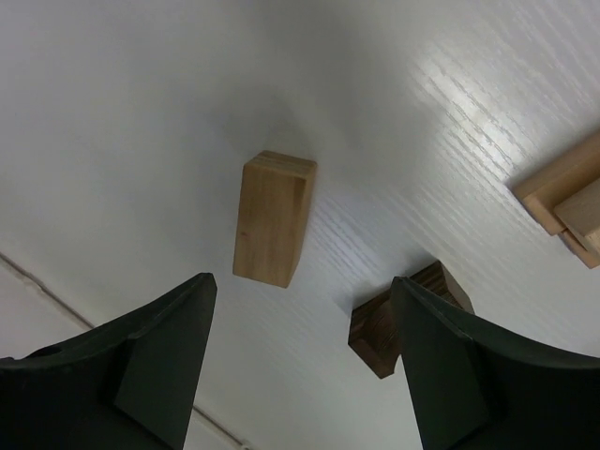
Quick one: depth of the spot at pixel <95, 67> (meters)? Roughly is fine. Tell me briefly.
About 0.19 m.
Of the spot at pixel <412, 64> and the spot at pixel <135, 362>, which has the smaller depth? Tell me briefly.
The spot at pixel <135, 362> is closest.
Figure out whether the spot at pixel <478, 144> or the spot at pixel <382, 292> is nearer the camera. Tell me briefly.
Closer: the spot at pixel <478, 144>
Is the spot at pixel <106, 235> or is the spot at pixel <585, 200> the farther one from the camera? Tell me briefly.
I think the spot at pixel <106, 235>.
